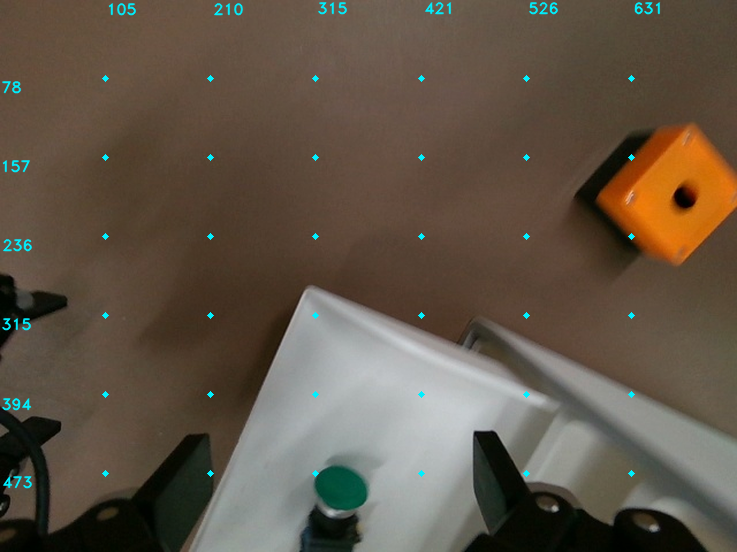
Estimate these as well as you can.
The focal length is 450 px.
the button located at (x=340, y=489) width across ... 35 mm
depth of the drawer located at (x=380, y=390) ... 316 mm
